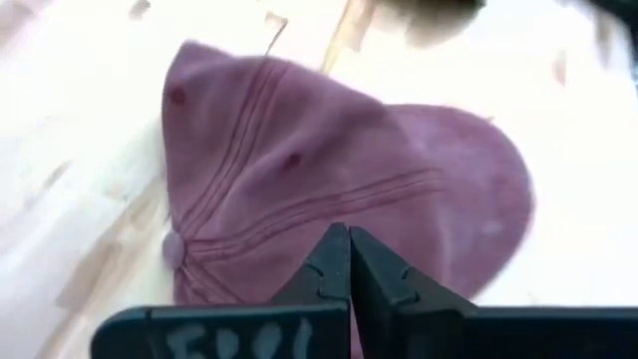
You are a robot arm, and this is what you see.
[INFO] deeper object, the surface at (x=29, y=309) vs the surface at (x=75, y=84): the surface at (x=75, y=84)
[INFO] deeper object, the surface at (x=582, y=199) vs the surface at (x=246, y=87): the surface at (x=582, y=199)
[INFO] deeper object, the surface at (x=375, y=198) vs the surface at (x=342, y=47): the surface at (x=342, y=47)
